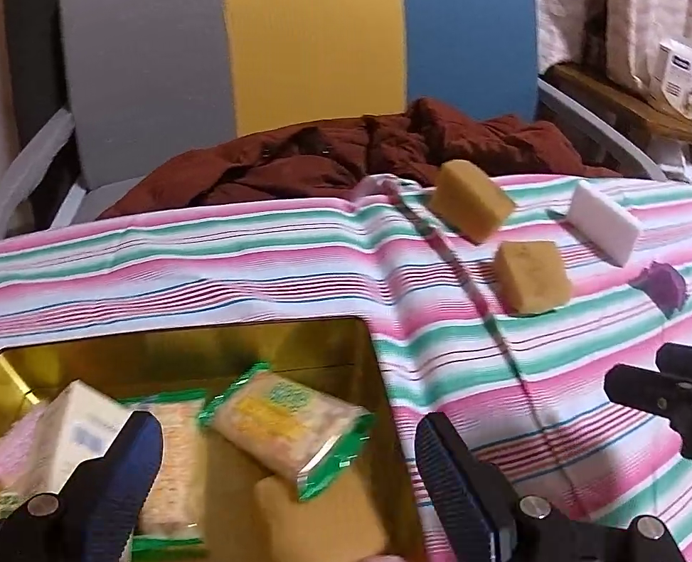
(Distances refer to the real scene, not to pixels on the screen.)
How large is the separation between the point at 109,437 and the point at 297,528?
11.5 centimetres

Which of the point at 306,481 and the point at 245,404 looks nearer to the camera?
the point at 306,481

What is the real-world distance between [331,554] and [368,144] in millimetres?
783

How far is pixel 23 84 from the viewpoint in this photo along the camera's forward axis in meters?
0.78

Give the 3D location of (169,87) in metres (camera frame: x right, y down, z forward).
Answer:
(-0.361, -0.416, 0.808)

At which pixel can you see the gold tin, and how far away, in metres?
[338,364], 0.299 metres

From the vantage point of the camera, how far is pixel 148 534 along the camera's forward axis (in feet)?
0.63

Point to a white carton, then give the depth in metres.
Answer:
(81, 432), 0.189 metres

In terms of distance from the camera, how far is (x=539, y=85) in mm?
977

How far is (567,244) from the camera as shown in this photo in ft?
1.46

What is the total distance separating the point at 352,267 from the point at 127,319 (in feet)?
0.66

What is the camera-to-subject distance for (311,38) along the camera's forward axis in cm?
81.5

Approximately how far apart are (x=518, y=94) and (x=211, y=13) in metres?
0.74

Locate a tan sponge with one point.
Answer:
[318,526]

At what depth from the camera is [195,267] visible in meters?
0.38

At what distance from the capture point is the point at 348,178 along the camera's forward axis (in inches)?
26.96

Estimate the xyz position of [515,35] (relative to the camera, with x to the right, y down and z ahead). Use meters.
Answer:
(0.435, -0.599, 0.896)

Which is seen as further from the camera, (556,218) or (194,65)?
(194,65)

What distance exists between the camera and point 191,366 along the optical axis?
28.5 cm

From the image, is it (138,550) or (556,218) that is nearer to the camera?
(138,550)
